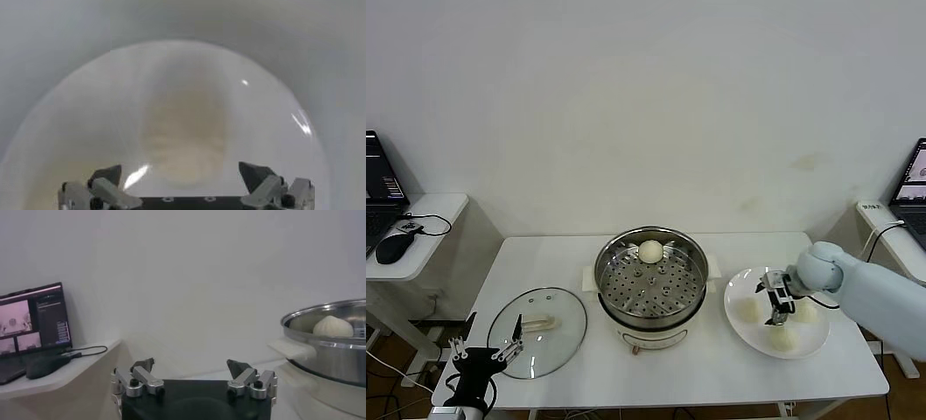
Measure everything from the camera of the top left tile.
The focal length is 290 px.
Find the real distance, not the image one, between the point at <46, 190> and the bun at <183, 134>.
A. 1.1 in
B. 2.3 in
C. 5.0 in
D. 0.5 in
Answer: C.
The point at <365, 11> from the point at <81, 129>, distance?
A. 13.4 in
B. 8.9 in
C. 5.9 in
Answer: A.
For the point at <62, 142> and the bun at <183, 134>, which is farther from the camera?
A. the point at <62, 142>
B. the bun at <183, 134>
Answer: B.
